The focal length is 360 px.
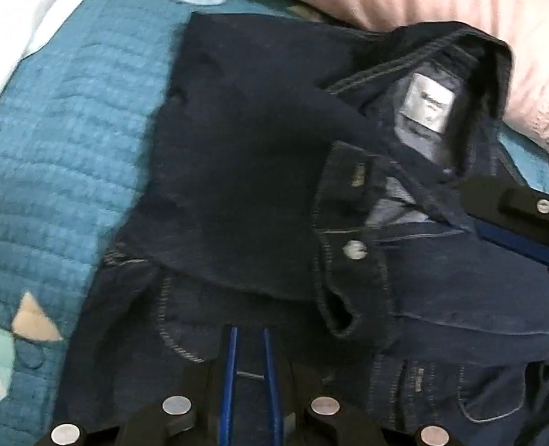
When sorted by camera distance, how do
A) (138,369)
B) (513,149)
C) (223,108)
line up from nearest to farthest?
(138,369), (223,108), (513,149)

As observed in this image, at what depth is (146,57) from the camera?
0.242 m

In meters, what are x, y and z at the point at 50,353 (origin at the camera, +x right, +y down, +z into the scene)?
(-0.121, 0.069, 0.156)

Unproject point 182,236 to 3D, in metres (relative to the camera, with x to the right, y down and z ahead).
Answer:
(-0.053, 0.008, 0.201)

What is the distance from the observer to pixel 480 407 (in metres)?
0.259

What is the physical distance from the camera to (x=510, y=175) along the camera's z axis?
14.36 inches

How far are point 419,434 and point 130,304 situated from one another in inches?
6.37

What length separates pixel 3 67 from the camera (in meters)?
0.179

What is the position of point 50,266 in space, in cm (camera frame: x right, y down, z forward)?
(-12.6, 2.3, 17.2)

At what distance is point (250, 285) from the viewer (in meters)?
0.201

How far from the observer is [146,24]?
25.2cm

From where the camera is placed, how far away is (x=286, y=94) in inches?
9.58

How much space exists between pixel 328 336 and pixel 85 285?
0.148 m

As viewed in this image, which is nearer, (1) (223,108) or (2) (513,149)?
(1) (223,108)

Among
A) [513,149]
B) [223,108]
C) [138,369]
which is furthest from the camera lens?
[513,149]

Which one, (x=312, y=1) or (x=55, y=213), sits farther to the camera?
(x=312, y=1)

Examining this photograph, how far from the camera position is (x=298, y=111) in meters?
0.239

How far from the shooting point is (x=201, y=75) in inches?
9.50

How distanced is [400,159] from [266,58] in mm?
124

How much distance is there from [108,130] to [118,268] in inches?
3.73

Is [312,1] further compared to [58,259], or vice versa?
[312,1]

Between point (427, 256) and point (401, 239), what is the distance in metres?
0.022

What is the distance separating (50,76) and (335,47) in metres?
0.233
